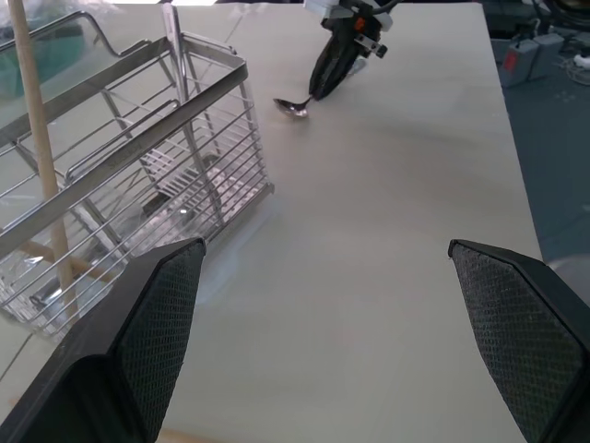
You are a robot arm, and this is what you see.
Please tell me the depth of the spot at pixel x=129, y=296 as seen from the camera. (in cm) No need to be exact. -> 7 cm
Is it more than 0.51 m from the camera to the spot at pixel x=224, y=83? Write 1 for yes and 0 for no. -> 0
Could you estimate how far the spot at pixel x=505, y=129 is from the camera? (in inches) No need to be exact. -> 15 in
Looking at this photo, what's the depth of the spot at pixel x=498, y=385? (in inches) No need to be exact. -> 3 in
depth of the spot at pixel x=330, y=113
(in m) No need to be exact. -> 0.42 m
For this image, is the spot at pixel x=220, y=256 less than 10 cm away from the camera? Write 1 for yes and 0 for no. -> 0
